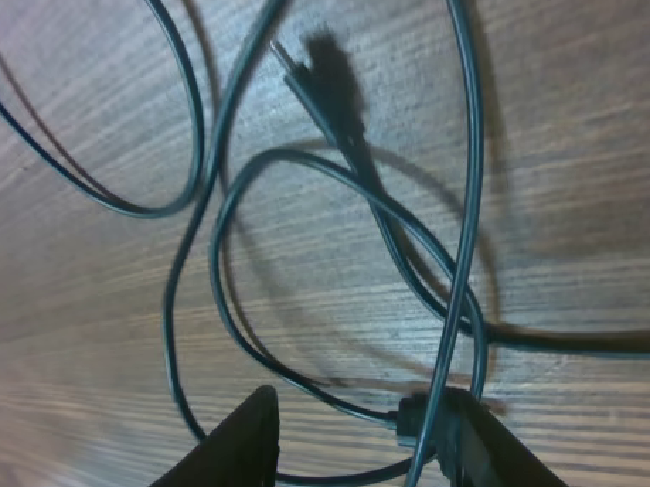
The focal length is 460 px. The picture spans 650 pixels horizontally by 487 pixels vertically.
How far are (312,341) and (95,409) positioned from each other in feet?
0.708

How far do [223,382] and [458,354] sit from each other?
11.7cm

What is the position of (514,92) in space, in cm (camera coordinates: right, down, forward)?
(4.0, -3.2, 9.3)

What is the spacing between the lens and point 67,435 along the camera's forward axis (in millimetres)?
366

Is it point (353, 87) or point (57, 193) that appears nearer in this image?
point (353, 87)

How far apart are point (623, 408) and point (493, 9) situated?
0.330 ft

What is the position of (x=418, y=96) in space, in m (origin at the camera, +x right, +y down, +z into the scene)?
(0.022, -0.034, 0.104)

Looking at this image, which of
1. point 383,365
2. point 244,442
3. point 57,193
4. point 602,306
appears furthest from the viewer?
point 57,193

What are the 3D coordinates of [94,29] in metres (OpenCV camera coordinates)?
(-0.074, -0.069, 0.153)

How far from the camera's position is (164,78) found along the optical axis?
0.146 m

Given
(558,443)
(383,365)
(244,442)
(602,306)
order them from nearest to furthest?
(244,442) < (602,306) < (558,443) < (383,365)

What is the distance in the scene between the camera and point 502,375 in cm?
12.6

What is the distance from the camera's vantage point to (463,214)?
106 millimetres

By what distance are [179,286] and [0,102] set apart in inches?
4.23

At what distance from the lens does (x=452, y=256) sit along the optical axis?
0.118 metres

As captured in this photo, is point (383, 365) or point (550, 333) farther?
point (383, 365)

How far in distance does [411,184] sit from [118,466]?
32.6cm

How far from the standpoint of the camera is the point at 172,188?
0.550ft

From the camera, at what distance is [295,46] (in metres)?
0.116

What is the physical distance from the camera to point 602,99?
8.4 centimetres

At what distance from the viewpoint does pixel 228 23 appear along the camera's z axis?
0.407 feet

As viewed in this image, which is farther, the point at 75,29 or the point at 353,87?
the point at 75,29

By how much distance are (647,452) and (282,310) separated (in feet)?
0.379
